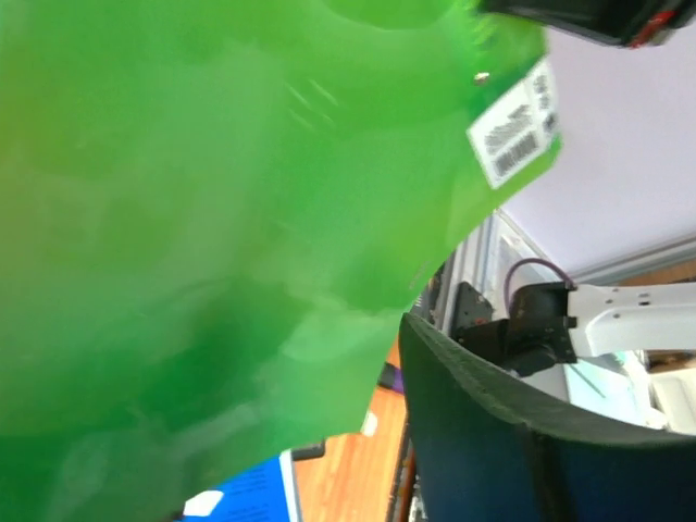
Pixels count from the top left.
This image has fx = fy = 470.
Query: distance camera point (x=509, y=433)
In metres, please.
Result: about 0.070 m
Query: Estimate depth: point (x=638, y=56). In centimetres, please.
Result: about 60.7 cm
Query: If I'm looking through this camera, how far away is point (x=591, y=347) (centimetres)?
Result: about 49.4 cm
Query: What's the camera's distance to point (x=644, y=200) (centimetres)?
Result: about 75.8 cm
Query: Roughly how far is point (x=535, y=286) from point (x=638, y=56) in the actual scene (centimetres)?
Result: about 32.6 cm
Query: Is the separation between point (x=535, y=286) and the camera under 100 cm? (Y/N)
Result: Y
